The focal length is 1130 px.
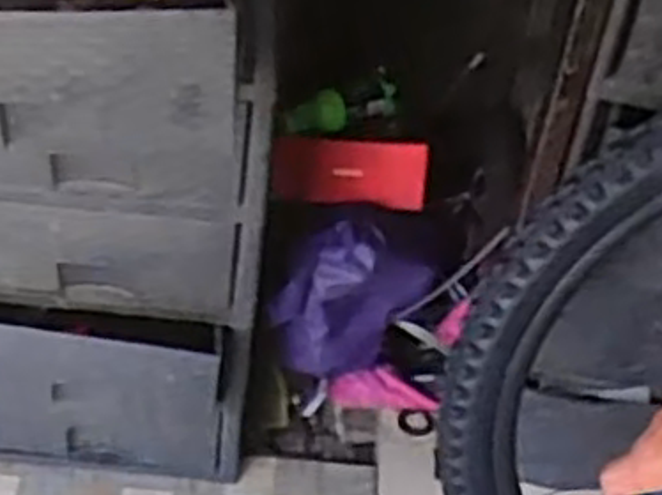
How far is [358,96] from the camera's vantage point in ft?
4.92

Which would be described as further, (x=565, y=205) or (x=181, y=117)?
(x=565, y=205)

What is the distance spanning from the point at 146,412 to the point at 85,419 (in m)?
0.09

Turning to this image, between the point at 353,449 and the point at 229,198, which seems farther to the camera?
the point at 353,449

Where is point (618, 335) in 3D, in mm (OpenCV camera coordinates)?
(309, 97, 1267)

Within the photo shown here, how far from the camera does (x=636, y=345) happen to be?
128.5 centimetres

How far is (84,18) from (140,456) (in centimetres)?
71.8

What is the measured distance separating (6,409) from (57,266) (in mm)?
237

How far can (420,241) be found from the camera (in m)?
1.65

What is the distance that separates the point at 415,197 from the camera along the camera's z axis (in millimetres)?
1458

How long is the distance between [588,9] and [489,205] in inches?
25.05

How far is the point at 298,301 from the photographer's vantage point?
4.369 ft

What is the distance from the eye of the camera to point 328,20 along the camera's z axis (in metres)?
1.34

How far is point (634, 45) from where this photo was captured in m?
1.05

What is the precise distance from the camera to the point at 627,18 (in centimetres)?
103.6

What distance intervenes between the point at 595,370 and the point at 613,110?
34.3 cm

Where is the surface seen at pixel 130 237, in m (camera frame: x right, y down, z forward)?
(-0.216, -0.011, 1.206)

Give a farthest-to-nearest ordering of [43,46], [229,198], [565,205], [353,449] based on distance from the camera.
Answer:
[353,449] > [229,198] > [565,205] > [43,46]

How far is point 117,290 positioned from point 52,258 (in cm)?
8.2

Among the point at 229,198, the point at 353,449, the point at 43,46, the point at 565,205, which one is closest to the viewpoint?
the point at 43,46

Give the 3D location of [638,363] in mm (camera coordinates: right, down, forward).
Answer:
(341, 132, 1308)

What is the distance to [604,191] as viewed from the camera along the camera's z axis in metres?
1.02
